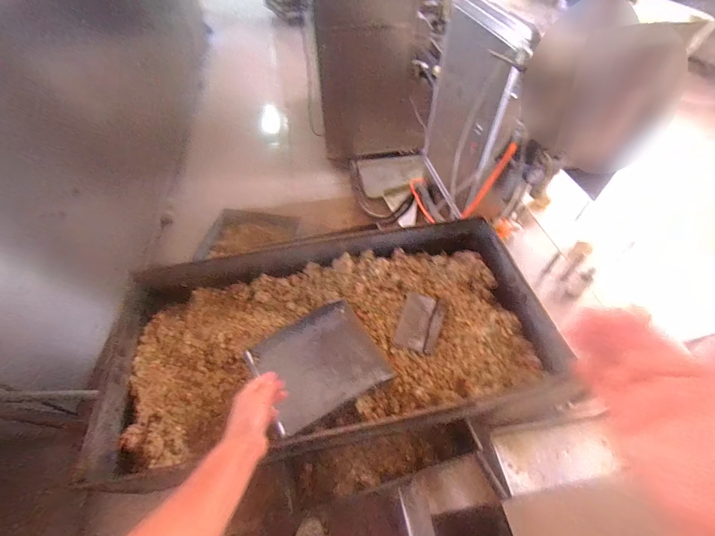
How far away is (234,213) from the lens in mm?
1810

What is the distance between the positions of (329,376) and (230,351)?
0.238 meters

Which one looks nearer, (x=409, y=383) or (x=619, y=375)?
(x=619, y=375)

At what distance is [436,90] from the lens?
125.6 centimetres

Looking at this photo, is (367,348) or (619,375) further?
(367,348)

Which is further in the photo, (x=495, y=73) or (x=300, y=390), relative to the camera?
(x=495, y=73)

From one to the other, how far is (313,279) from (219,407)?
0.365 m

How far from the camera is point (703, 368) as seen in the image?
0.716 feet

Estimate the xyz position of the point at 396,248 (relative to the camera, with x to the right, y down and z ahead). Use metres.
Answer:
(0.109, -0.053, 0.916)

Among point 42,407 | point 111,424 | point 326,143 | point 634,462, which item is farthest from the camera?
point 326,143

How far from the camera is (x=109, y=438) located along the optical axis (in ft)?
2.011

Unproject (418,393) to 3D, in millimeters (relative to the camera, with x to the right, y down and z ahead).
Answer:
(132, 269, 710)

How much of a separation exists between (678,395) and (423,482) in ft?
4.322

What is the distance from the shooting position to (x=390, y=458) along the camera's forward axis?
2.537ft

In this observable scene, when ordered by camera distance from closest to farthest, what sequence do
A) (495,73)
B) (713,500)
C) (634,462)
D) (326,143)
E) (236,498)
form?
1. (713,500)
2. (634,462)
3. (236,498)
4. (495,73)
5. (326,143)

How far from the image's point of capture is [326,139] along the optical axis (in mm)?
2714

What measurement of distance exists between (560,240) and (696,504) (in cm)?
111.6

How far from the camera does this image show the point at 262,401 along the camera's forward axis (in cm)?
50.9

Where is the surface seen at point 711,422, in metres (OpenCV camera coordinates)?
(0.222, 0.097, 0.207)

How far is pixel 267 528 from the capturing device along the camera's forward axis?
116.7cm

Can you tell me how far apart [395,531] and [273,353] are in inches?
32.69

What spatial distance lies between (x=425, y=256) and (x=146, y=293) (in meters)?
0.722

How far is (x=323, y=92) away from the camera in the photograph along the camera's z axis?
2.478 metres
